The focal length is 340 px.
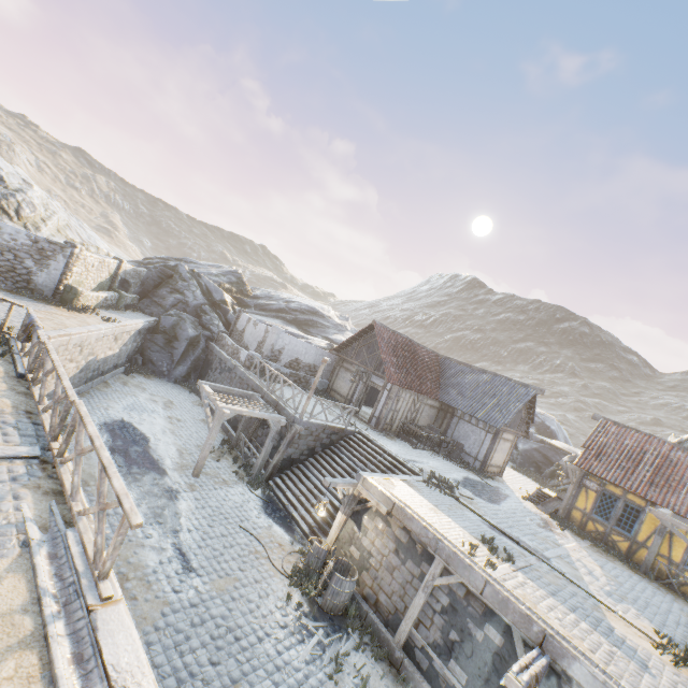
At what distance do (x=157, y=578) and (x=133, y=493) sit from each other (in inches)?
143

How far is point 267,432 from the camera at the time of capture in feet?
56.1

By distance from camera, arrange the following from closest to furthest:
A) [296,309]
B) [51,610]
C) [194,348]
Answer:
1. [51,610]
2. [194,348]
3. [296,309]

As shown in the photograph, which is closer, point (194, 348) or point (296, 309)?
point (194, 348)

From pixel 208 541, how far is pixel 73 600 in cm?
740

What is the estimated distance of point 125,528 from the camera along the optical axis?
13.9 ft

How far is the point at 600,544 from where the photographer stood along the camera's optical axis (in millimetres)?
15516

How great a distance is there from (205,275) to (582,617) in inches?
1315

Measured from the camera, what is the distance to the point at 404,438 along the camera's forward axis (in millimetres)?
20125

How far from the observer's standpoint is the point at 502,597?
819 centimetres

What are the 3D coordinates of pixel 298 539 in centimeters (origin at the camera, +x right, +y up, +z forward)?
(-168, -719, 1268)

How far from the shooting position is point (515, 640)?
784 centimetres

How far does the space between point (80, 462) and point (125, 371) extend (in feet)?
61.7

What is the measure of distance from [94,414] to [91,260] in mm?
9855

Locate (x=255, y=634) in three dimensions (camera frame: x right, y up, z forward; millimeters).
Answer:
(-2145, -7033, 8320)

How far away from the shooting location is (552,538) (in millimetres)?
14156

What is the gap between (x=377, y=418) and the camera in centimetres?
2023

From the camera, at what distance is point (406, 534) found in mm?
10523

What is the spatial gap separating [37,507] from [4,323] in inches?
336

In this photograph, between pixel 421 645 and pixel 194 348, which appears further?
pixel 194 348

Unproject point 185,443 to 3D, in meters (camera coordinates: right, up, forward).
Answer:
(-7.46, -4.68, 16.19)

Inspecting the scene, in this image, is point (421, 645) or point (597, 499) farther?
point (597, 499)

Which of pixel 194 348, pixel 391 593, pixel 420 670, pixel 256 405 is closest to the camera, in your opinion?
pixel 420 670
